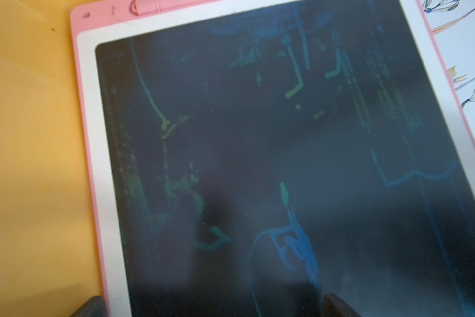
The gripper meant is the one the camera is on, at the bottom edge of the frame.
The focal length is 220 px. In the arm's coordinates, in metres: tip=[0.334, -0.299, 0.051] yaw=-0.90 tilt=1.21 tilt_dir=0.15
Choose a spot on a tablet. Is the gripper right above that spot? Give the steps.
Tablet: at (289, 178)
Spot straight below the gripper: (194, 308)
Gap right in the picture ≈ 0.013 m
Gap up in the picture ≈ 0.053 m
Picture right, in the arm's axes = (cos(yaw), sin(yaw)) = (cos(-0.90), sin(-0.90)) = (0.622, -0.783)
Picture up, in the arm's axes = (-sin(yaw), cos(yaw)) = (0.783, 0.622)
Move = gap right · picture right + gap up · picture up = 0.013 · (0.622, -0.783) + 0.053 · (0.783, 0.622) = (0.050, 0.023) m
Target = tip + move = (0.334, -0.299) + (0.050, 0.023) = (0.384, -0.276) m
Length of the move = √(0.050² + 0.023²) = 0.055 m
Lined up (within 0.02 m)? 0.055 ≥ 0.02, so no
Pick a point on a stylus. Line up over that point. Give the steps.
Stylus: at (150, 3)
Spot straight below the gripper: (194, 308)
Gap right in the picture ≈ -0.055 m
Gap up in the picture ≈ 0.142 m
Picture right, in the arm's axes = (cos(yaw), sin(yaw)) = (cos(-0.90), sin(-0.90)) = (0.622, -0.783)
Picture up, in the arm's axes = (-sin(yaw), cos(yaw)) = (0.783, 0.622)
Move = gap right · picture right + gap up · picture up = -0.055 · (0.622, -0.783) + 0.142 · (0.783, 0.622) = (0.077, 0.131) m
Target = tip + move = (0.334, -0.299) + (0.077, 0.131) = (0.411, -0.168) m
Length of the move = √(0.077² + 0.131²) = 0.152 m
Lined up to begin with (within 0.02 m)? 0.152 ≥ 0.02, so no
